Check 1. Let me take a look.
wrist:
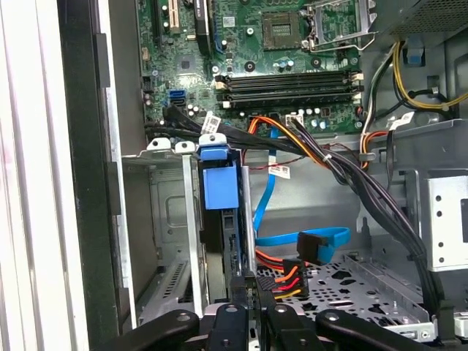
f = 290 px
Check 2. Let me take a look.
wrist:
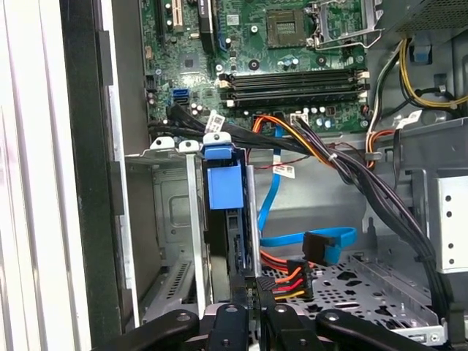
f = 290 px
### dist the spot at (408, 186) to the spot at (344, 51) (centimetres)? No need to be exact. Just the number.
17

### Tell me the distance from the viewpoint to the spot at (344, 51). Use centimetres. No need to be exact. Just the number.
32

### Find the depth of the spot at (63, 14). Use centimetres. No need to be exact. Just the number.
16

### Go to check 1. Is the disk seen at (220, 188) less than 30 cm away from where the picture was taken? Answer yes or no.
yes

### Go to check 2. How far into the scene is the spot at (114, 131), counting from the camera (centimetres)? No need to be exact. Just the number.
17

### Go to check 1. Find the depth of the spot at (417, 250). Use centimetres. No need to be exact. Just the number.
21

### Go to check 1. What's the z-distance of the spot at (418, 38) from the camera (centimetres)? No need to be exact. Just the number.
31

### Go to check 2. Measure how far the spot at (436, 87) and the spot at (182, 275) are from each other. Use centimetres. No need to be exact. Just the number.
35

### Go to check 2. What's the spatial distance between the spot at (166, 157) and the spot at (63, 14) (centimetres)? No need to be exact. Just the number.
10

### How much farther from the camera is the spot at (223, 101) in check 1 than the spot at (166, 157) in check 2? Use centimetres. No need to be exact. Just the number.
10

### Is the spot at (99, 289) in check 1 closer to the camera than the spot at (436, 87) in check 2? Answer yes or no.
yes

